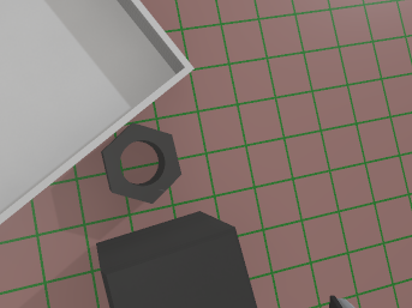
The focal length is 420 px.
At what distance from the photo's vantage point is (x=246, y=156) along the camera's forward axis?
0.176 m

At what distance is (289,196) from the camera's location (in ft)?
0.593

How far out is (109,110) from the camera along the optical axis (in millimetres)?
157

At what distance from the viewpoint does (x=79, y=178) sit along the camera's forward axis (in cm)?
15.7

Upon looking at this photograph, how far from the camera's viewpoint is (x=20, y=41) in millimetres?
147

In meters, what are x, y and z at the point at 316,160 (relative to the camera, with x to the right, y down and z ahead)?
(0.046, 0.002, 0.184)

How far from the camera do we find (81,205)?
15.7 centimetres

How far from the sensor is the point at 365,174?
0.626ft

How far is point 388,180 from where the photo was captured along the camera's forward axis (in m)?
0.194

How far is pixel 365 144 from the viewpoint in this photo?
19.1cm
